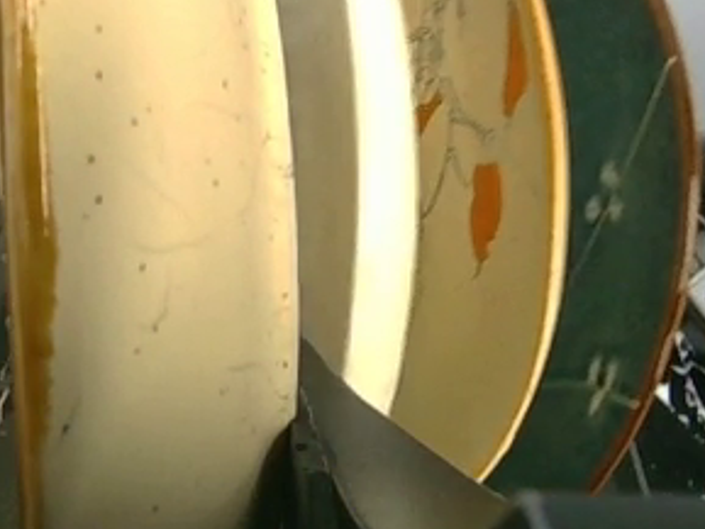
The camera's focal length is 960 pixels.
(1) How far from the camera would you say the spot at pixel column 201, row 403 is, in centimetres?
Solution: Roughly 8.8 centimetres
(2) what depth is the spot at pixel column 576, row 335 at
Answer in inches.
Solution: Roughly 9.3 inches
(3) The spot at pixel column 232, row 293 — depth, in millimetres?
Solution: Roughly 89 millimetres
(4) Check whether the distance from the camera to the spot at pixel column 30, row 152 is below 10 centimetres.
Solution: Yes
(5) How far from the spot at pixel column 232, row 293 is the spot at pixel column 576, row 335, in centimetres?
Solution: Roughly 16.0 centimetres
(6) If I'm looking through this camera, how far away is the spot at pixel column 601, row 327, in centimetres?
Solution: Roughly 23.2 centimetres
